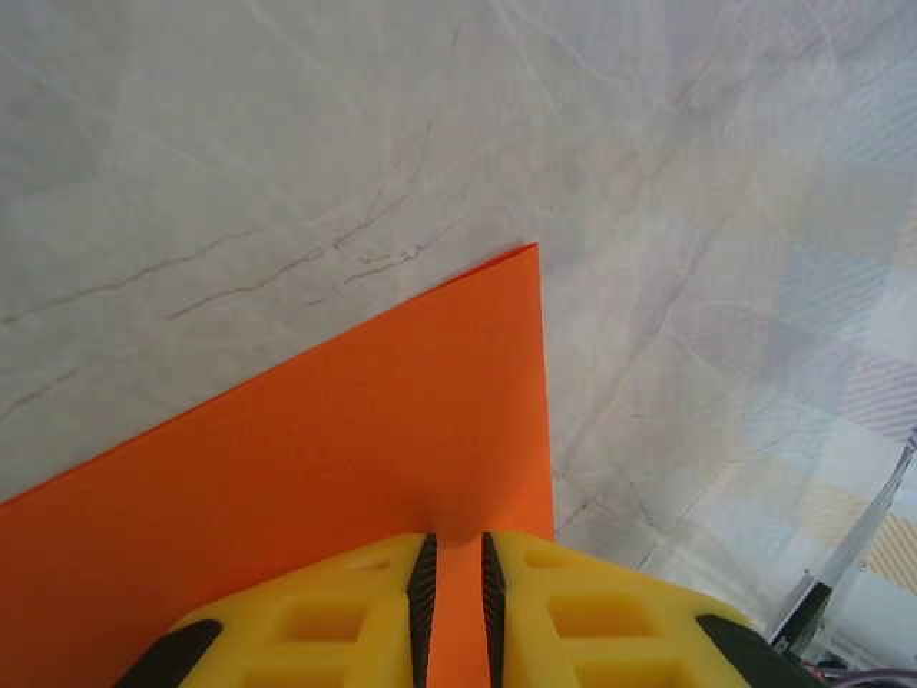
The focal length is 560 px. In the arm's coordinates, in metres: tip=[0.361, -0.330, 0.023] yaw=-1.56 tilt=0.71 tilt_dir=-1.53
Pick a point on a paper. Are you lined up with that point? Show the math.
Paper: at (315, 459)
Spot straight below the gripper: (449, 554)
Offset right in the image ≈ -0.021 m
Offset up in the image ≈ 0.029 m
Image right, in the arm's axes = (cos(yaw), sin(yaw)) = (cos(-1.56), sin(-1.56)) = (0.011, -1.000)
Image up, in the arm's axes = (-sin(yaw), cos(yaw)) = (1.000, 0.011)
Move = offset right · image right + offset up · image up = -0.021 · (0.011, -1.000) + 0.029 · (1.000, 0.011) = (0.029, 0.021) m
Goal = tip + move = (0.361, -0.330) + (0.029, 0.021) = (0.390, -0.309) m
Length of the move = √(0.029² + 0.021²) = 0.036 m
Lined up (within 0.02 m)? 0.036 ≥ 0.02, so no
